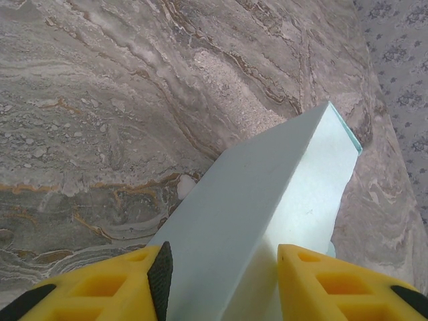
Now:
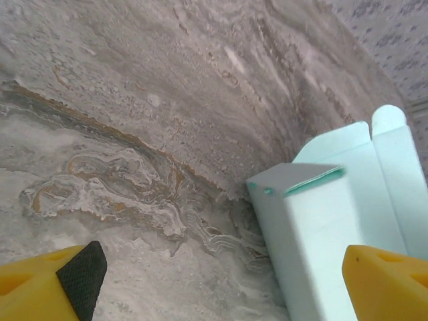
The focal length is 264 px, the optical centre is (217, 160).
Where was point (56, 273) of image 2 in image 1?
on the gripper
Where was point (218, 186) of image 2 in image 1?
[37, 187]
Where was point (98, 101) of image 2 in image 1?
out of view
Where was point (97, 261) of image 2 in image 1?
on the gripper
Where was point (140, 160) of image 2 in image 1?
out of view
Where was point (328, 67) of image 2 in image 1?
out of view
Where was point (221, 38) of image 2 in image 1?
out of view
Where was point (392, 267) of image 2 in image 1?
on the gripper
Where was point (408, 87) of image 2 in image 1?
out of view
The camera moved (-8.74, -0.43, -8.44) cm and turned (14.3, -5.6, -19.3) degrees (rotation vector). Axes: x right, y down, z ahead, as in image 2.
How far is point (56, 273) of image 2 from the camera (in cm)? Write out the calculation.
In image 1: it moves with the camera, so can't triangulate
Depth by eye ≈ 7.0 cm
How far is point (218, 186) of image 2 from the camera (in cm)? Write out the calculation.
In image 1: (37, 187)
Lens distortion: small
Corrected for the turn = (37, 187) rotated by (-14.3, 5.6, 19.3) degrees = (58, 195)
Disparity in x = 58 − 218 = -160 px
Pixels from centre = 58 − 217 = -159 px
Depth = (focal length × move right − pixels from centre × move ahead) / disparity = (264 × (-8.74) − (-159) × (-8.44)) / (-160) = (-2307.36 − 1341.96) / (-160) = -3649.32 / (-160) = 22.8 cm
